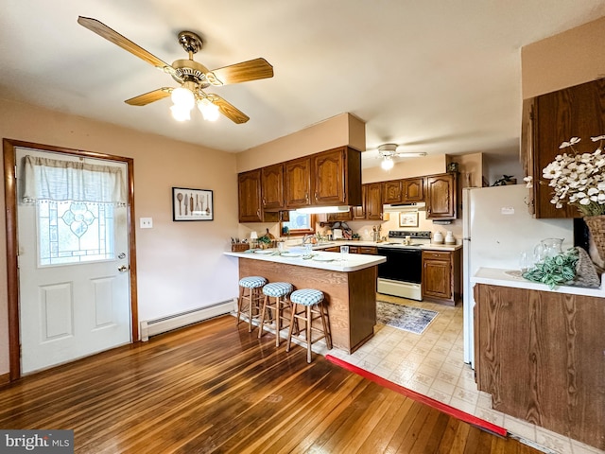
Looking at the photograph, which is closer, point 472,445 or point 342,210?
point 472,445

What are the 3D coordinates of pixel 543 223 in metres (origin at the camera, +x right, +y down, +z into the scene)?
(1.91, -0.03, 1.99)

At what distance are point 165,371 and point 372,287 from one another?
2.25 meters

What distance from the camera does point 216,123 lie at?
273 centimetres

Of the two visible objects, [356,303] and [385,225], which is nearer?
[356,303]

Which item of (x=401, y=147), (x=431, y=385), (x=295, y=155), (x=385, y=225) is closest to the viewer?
(x=431, y=385)

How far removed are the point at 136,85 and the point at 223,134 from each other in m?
1.17

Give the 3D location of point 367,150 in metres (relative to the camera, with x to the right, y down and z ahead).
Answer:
(0.98, -1.15, 3.80)

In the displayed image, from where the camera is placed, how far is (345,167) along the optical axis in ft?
8.55

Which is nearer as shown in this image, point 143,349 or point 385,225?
point 143,349

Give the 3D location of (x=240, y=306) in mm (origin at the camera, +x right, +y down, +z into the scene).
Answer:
(-819, 1057, 3318)

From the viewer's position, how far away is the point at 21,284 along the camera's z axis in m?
2.24

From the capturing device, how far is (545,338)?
5.06 ft

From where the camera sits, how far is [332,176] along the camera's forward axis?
8.98ft

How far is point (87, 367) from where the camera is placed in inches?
94.5

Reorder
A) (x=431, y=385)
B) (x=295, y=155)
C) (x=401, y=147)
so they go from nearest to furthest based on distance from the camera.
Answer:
(x=431, y=385)
(x=295, y=155)
(x=401, y=147)

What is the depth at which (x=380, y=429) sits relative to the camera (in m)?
1.61

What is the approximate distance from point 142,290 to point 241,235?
1.53 metres

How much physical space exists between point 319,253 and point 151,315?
7.19 ft

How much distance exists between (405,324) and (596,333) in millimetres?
1938

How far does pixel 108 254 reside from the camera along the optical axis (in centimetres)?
274

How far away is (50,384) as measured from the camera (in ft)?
7.04

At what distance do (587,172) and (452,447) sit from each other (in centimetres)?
167
